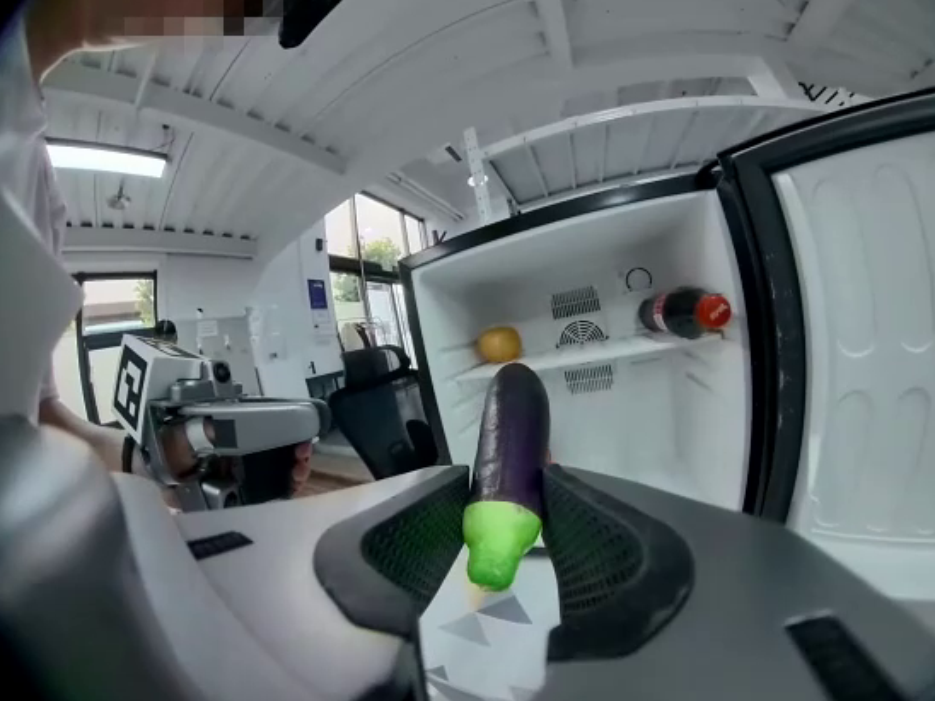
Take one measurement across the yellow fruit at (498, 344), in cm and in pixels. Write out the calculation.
Real size ≈ 7.5 cm
Edges: (475, 349), (520, 341)
Size in pixels = √((520 − 475)² + (349 − 341)²) = 46 px
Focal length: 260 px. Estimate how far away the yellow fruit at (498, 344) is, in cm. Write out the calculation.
Depth = focal length × real size ÷ size in pixels = 260 × 7.5 ÷ 46 = 42.4 cm
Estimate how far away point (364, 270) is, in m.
4.450
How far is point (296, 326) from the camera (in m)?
2.823
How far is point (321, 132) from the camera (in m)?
1.405
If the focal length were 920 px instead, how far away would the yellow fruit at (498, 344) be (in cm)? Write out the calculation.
Depth = focal length × real size ÷ size in pixels = 920 × 7.5 ÷ 46 = 150.0 cm
